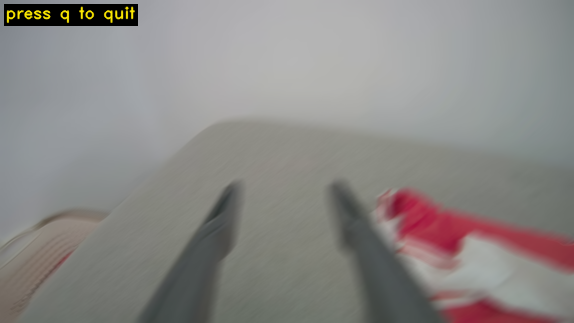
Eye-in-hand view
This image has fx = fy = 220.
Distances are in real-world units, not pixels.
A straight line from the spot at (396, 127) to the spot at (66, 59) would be 89.5 centimetres long.
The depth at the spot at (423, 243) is 20.0 centimetres.
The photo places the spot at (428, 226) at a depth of 21.1 centimetres.
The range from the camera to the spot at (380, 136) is 39.1 centimetres.
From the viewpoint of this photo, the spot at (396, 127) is 60.8 centimetres away.
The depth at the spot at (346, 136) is 39.6 centimetres.
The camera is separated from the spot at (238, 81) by 63.1 centimetres.
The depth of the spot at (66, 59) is 54.1 centimetres.
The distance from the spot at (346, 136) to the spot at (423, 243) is 22.7 centimetres.
